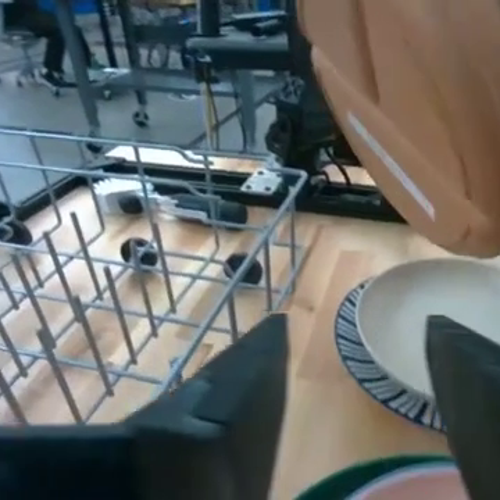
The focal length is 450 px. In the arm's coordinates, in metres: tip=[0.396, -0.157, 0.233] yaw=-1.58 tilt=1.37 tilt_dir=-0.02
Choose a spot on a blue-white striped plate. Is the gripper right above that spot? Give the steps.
Blue-white striped plate: at (370, 375)
Going straight down, the gripper lands: below the picture
Offset right in the picture ≈ 0.042 m
Offset up in the picture ≈ 0.172 m
Picture right, in the arm's axes = (cos(yaw), sin(yaw)) = (cos(-1.58), sin(-1.58)) = (-0.009, -1.000)
Picture up, in the arm's axes = (-sin(yaw), cos(yaw)) = (1.000, -0.009)
Move = offset right × picture right + offset up × picture up = 0.042 × (-0.009, -1.000) + 0.172 × (1.000, -0.009) = (0.172, -0.044) m
New position = tip + move = (0.396, -0.157) + (0.172, -0.044) = (0.568, -0.201) m
Length of the move = √(0.172² + (-0.044)²) = 0.178 m
Lined up (within 0.02 m)? 0.178 ≥ 0.02, so no
